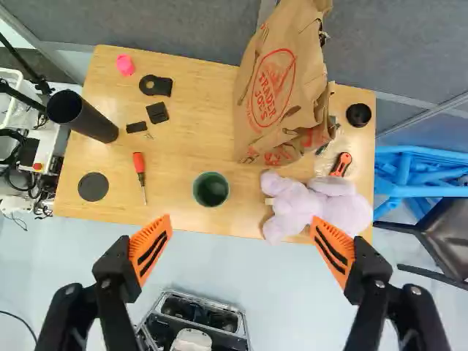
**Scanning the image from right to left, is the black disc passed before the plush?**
no

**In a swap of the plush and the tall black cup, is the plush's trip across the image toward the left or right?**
left

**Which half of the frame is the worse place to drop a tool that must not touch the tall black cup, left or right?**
left

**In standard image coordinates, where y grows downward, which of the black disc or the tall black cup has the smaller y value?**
the tall black cup

